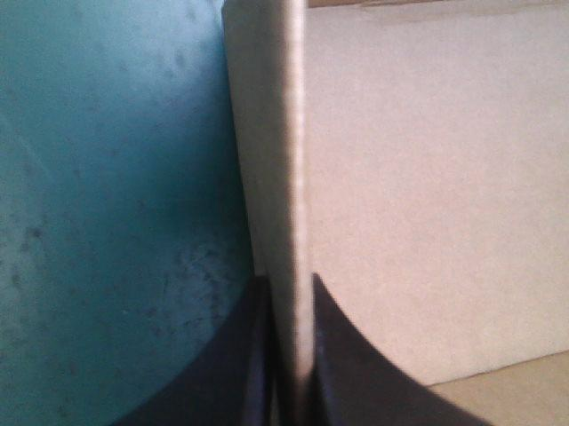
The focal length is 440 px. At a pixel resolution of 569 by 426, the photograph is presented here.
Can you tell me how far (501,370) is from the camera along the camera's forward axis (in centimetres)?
21.3

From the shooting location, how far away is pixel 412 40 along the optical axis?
0.175 m

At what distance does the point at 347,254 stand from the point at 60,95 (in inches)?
5.05

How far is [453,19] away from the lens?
0.178 m

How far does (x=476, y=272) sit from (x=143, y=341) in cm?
15.2

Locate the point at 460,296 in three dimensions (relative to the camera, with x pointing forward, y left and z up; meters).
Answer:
(0.205, -0.083, -0.049)

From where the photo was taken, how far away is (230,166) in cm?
18.2

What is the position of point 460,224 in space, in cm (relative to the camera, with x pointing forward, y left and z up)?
(19.8, -8.0, -1.5)

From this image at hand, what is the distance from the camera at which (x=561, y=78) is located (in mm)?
196

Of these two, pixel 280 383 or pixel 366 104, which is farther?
pixel 366 104

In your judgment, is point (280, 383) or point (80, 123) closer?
point (280, 383)

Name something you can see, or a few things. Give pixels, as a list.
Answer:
- wall (271,160)

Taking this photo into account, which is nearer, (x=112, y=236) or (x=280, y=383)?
(x=280, y=383)

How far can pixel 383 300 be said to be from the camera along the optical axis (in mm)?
195

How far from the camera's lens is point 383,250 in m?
0.191

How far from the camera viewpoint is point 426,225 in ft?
0.635

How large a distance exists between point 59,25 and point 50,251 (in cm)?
8.5

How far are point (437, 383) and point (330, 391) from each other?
0.553 ft
